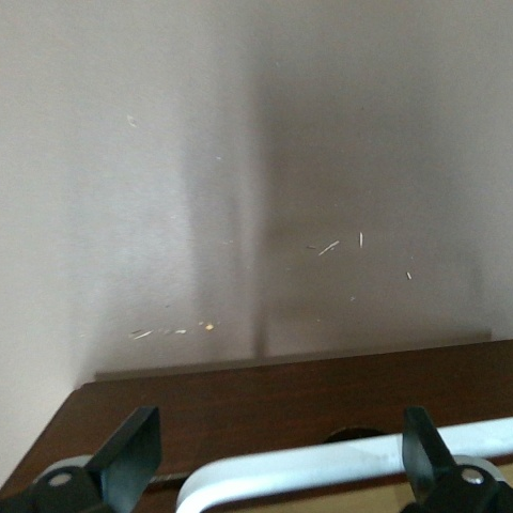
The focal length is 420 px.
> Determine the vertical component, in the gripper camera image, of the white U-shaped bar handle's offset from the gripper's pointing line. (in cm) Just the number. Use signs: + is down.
2.2
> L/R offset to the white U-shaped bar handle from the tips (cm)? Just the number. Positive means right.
-1.2
